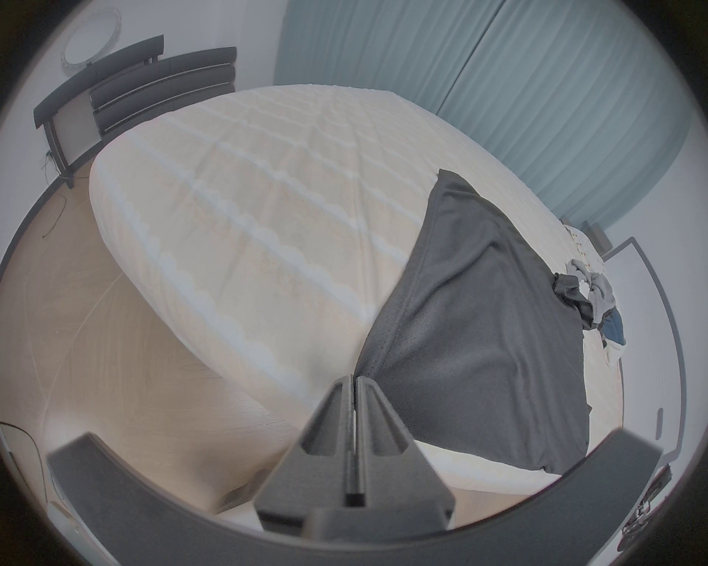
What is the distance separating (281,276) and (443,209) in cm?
24.1

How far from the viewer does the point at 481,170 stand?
491mm

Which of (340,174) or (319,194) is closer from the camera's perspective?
(319,194)

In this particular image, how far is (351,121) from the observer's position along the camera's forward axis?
0.345 metres

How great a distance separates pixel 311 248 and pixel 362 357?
0.101 m

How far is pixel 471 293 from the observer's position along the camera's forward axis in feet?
0.599

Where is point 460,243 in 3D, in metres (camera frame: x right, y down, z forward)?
(0.132, -0.048, 0.212)

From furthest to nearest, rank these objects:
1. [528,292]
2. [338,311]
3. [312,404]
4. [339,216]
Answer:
[528,292] > [339,216] > [338,311] > [312,404]

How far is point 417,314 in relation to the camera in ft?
0.497

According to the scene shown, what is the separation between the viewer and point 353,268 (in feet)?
0.555

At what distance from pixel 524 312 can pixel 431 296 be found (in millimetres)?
161

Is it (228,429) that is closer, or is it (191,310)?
(191,310)

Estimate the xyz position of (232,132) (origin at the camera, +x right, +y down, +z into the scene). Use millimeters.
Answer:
(-187, -235, 217)

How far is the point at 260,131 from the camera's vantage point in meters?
0.234

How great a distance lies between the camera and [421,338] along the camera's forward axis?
0.469 ft

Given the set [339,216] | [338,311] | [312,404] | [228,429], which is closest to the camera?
[312,404]

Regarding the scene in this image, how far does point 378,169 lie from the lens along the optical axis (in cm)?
26.3

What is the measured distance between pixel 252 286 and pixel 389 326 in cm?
10.8

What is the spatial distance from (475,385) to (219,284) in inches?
8.91

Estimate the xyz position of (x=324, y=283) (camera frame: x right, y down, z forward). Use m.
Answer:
(-0.023, 0.000, 0.154)

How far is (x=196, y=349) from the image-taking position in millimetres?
117

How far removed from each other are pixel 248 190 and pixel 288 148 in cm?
10.8
